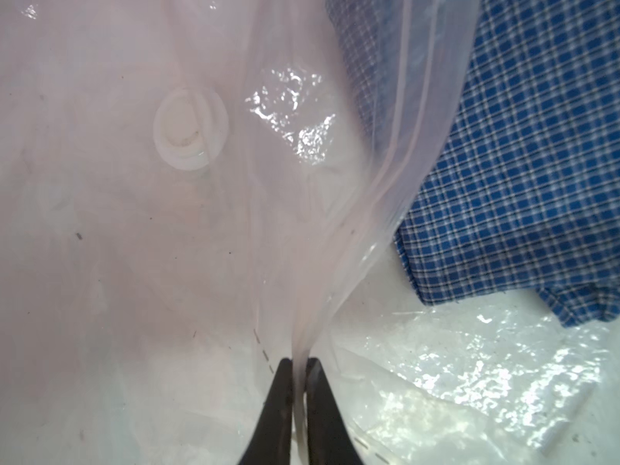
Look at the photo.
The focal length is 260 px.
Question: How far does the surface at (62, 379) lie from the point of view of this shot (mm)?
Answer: 178 millimeters

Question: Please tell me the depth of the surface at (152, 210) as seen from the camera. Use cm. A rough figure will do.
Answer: 18 centimeters

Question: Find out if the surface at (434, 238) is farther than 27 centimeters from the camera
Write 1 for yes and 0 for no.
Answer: 0

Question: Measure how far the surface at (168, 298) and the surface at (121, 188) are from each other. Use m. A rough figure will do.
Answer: 0.08 meters

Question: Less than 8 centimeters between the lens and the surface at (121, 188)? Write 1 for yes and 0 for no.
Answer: 0

